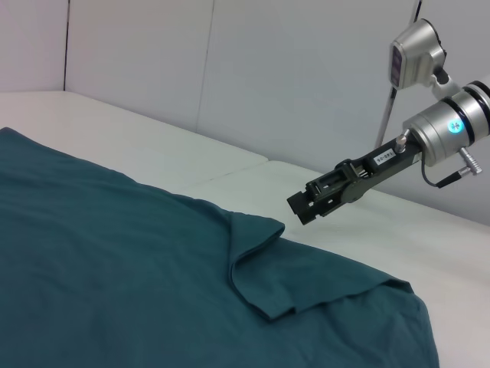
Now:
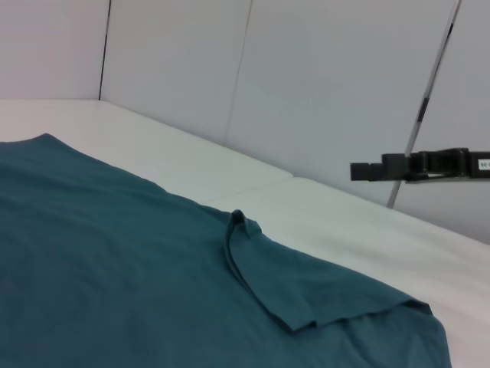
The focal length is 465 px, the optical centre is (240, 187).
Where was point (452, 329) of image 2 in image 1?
[433, 306]
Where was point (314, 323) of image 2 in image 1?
[293, 309]
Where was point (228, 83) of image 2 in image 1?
[197, 67]
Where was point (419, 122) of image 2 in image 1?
[392, 99]
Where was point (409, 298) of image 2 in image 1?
[389, 277]
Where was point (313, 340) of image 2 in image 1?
[293, 327]
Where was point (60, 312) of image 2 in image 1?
[22, 316]
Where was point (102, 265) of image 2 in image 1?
[68, 263]
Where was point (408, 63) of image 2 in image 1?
[378, 38]
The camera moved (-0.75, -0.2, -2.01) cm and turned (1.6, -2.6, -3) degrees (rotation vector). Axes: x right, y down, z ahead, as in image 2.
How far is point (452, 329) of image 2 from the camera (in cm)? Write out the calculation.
Match in image 1: (433, 306)
Lens distortion: small
Corrected for the turn = (433, 306) rotated by (-1.6, 2.6, 3) degrees = (453, 333)
Parallax in y = 333 − 329 = 4 px, too small to triangulate
Depth by eye ≈ 48.3 cm
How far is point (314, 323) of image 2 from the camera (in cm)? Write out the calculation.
Match in image 1: (293, 309)
Lens distortion: small
Corrected for the turn = (293, 309) rotated by (-1.6, 2.6, 3) degrees = (308, 327)
Parallax in x = 308 − 314 = -6 px, too small to triangulate
Depth by eye ≈ 43.1 cm
